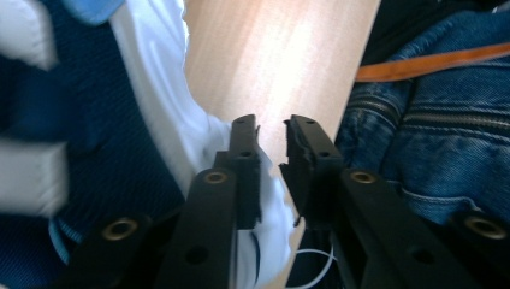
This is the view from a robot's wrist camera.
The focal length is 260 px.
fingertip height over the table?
~6.3 centimetres
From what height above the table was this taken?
~17.0 centimetres
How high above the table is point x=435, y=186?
~3.2 centimetres
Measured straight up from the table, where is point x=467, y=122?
~4.1 centimetres
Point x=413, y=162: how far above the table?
~1.7 centimetres
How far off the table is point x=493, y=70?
~3.6 centimetres
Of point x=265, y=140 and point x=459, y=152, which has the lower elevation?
Point x=265, y=140
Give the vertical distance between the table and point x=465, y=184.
~4.5 centimetres
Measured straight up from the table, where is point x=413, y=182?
~1.9 centimetres
